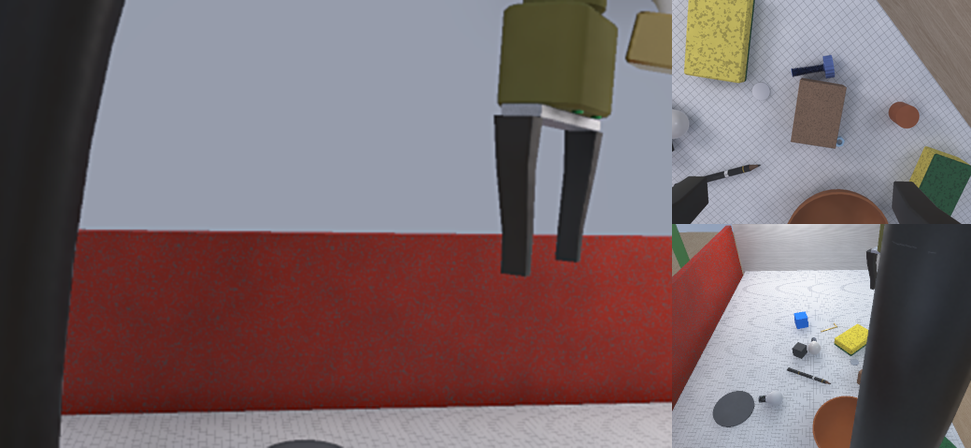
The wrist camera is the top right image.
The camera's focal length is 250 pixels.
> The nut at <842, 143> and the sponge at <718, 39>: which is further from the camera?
The nut
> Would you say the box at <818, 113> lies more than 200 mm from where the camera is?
Yep
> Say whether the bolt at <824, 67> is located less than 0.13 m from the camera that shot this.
Nope
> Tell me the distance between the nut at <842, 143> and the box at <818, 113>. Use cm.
7.3 cm
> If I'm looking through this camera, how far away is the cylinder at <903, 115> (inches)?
12.6 in
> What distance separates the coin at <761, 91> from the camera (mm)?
341 mm
